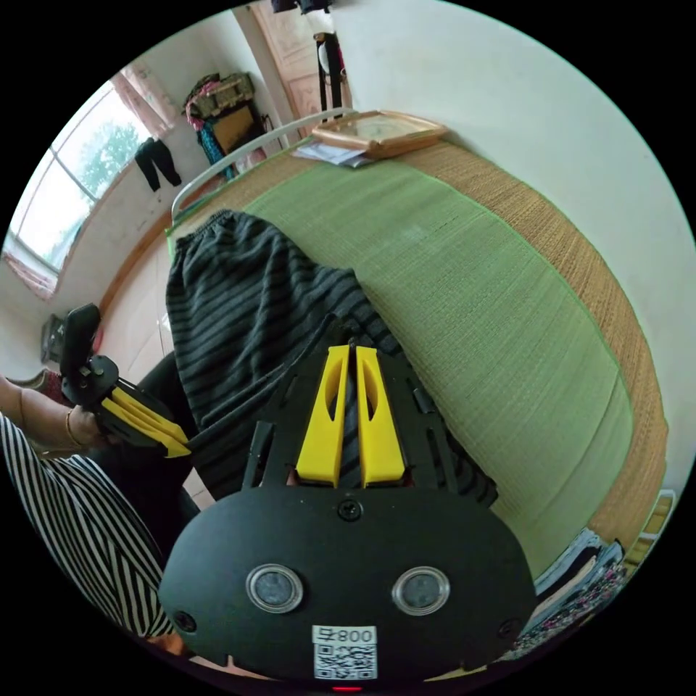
From the camera's point of view, is pixel 185,322 or pixel 491,330 farther away?
Probably pixel 185,322.
How much distance lies between pixel 500,491 and pixel 375,206, point to point in centimeters?
Estimated: 54.3 centimeters.
Give me the depth of pixel 444,178. (Unit: centimeters)
I'd say 36.2 centimeters.
Range to pixel 470,280 in centimeters?
About 28.6 centimeters.
For this photo, is pixel 500,491 or pixel 375,206 closer to the camera?
That's pixel 500,491.
For this image, determine the depth of pixel 351,240. (Unit: centimeters)
It's roughly 33.6 centimeters from the lens.
